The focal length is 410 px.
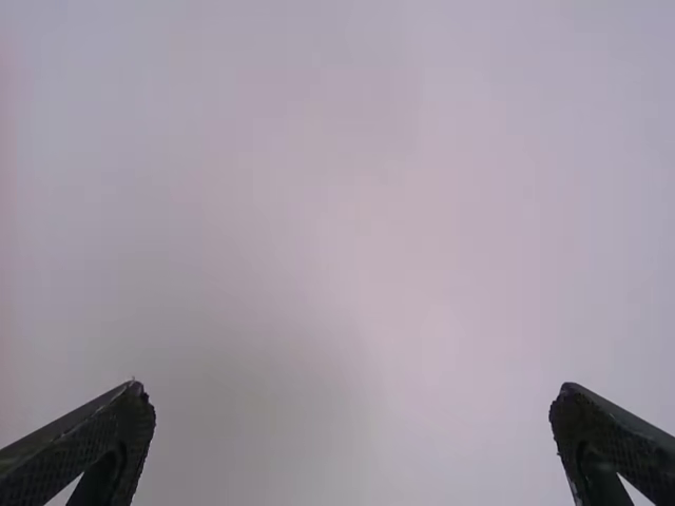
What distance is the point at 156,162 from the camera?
0.818 ft

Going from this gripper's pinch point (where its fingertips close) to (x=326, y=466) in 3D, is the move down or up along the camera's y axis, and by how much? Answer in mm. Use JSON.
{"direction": "down", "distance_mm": 82}

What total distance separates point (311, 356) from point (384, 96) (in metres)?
0.176

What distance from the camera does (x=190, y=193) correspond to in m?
0.248

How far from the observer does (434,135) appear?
0.275m

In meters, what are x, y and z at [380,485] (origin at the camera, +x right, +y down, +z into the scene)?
(0.019, 0.128, 0.228)

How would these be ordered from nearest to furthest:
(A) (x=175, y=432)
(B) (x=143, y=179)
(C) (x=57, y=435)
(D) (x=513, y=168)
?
(C) (x=57, y=435), (A) (x=175, y=432), (B) (x=143, y=179), (D) (x=513, y=168)

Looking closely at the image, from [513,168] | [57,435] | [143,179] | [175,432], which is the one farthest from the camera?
[513,168]

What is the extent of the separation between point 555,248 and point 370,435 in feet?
0.549

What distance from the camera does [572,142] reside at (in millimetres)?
286

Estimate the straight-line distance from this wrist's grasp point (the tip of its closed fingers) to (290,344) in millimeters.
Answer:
148

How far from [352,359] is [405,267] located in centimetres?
6.5

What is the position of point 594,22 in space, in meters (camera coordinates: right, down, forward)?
(0.188, -0.178, 0.309)

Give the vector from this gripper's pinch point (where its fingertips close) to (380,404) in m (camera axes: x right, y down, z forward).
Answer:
(0.019, 0.050, 0.142)

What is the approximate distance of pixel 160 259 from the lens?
23.8 centimetres

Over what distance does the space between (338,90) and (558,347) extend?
0.715 feet

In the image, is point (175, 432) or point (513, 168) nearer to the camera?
point (175, 432)

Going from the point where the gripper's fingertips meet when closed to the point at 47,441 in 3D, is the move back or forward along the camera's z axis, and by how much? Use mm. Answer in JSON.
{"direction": "back", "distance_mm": 30}

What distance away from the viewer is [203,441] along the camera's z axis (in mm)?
222

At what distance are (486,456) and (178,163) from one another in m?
0.253

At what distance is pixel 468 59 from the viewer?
290 mm

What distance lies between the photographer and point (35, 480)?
0.062m

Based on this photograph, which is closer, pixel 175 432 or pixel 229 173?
pixel 175 432

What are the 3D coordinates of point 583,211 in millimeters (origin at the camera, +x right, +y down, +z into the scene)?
(160, -31, 276)

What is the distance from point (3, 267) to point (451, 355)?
0.857ft

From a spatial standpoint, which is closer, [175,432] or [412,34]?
[175,432]

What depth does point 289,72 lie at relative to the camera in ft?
0.891
